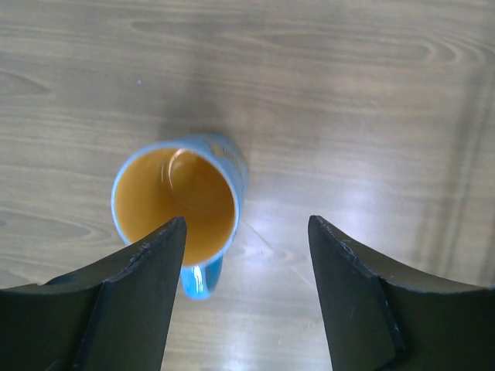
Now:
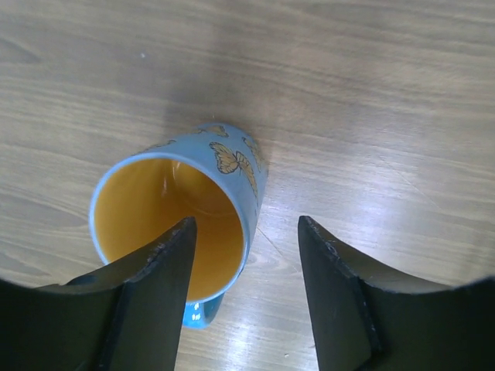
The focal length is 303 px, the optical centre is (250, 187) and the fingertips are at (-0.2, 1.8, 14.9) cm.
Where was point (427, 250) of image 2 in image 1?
[388, 226]
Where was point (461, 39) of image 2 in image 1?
[386, 56]
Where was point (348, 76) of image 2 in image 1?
[306, 89]
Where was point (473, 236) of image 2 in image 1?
[422, 211]
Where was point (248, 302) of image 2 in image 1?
[240, 292]
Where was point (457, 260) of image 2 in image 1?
[412, 233]
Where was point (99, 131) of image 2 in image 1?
[101, 147]
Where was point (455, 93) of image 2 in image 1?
[388, 97]
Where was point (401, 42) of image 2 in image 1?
[343, 60]
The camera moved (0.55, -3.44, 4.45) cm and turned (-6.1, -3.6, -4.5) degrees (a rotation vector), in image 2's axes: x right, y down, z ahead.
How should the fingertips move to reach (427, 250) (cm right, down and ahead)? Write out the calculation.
Same point in image 1: (388, 226)
Lens distortion: small
Corrected for the turn = (388, 226) rotated by (6.1, 3.6, 4.5) degrees = (408, 206)
Shift in y = 206 - 250 = -44 px
Pixels from centre = 206 - 187 = 19 px
Depth = (focal length · move down - pixels from centre · move ahead) / shift = (303 · (-3.44) - 19 · 4.45) / (-44) = (-1042.32 - 84.55) / (-44) = -1126.87 / (-44) = 25.6 cm
Right of the camera ≈ 15.2 cm
Down from the camera ≈ 5.3 cm
Offset = (right, down, depth) - fingertips = (15.2, 5.3, 25.6) - (-0.2, 1.8, 14.9) = (15.4, 3.5, 10.7) cm
Between the fingers? no
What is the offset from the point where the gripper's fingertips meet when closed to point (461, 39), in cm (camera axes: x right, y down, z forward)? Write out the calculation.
Same point in image 1: (386, 56)
Lens distortion: small
Corrected for the turn = (386, 56) rotated by (6.1, 3.6, 4.5) degrees = (430, 24)
Shift in x = 430 - 461 = -31 px
Pixels from centre = 430 - 250 = 180 px
Depth = (focal length · move right - pixels from centre · move ahead) / shift = (303 · 0.55 - 180 · 4.45) / (-31) = (166.65 - 801) / (-31) = -634.35 / (-31) = 20.5 cm
Right of the camera ≈ 14.5 cm
Down from the camera ≈ -10.1 cm
Offset = (right, down, depth) - fingertips = (14.5, -10.1, 20.5) - (-0.2, 1.8, 14.9) = (14.7, -11.9, 5.6) cm
Between the fingers? no
